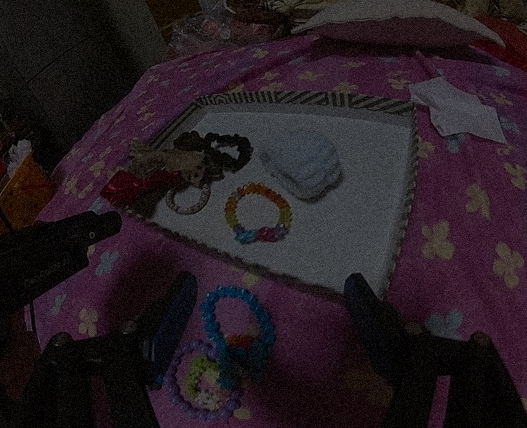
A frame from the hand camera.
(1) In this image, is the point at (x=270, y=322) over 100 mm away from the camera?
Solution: Yep.
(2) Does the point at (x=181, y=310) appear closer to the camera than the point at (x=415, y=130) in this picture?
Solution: Yep.
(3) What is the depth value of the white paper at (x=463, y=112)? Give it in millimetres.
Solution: Roughly 225 mm.
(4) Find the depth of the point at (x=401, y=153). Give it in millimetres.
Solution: Roughly 235 mm.
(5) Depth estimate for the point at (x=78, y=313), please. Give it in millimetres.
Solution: Roughly 232 mm.
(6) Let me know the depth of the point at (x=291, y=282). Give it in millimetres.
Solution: Roughly 169 mm.
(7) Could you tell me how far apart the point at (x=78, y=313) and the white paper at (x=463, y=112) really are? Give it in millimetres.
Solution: Roughly 534 mm.
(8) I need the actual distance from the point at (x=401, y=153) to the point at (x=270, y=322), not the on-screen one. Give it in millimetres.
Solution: Roughly 210 mm.
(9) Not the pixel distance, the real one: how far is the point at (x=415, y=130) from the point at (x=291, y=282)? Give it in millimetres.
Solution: Roughly 184 mm.
